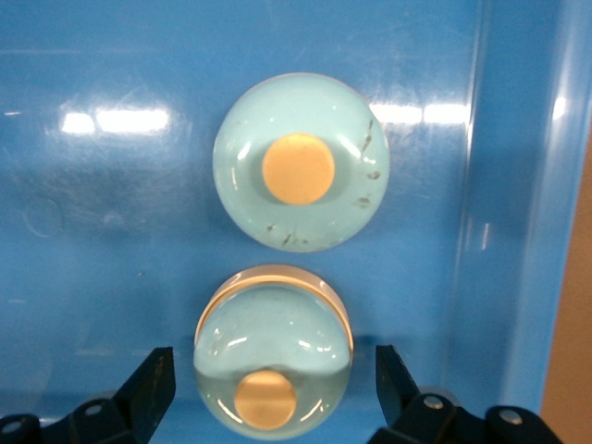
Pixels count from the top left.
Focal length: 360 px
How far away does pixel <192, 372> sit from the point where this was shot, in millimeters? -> 160 millimeters
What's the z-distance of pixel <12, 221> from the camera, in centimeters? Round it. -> 15 centimeters
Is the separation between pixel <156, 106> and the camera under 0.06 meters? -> No
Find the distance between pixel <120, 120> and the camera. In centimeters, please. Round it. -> 14 centimeters
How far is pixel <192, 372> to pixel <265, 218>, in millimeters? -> 91 millimeters
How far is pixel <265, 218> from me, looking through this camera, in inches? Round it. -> 4 inches
